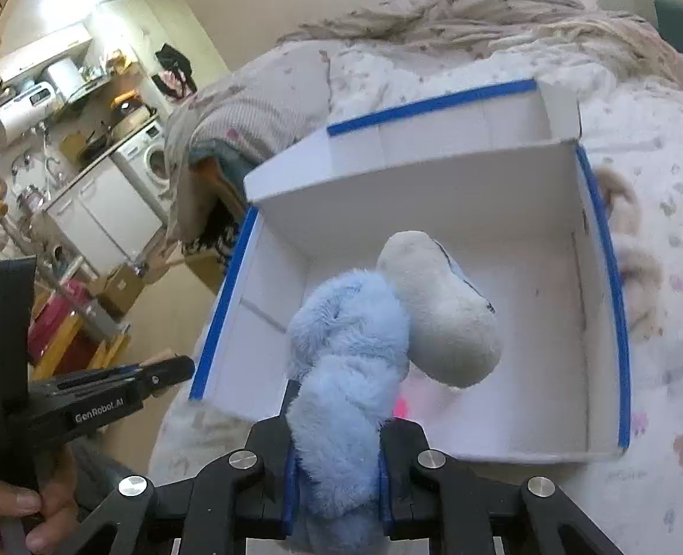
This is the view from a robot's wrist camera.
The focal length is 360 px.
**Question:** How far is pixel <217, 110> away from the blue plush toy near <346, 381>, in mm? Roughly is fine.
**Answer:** 760

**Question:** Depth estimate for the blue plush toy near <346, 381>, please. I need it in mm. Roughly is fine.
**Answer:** 88

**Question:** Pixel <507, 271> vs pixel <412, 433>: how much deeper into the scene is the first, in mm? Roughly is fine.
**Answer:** 251

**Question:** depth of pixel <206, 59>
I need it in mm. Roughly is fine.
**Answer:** 3150

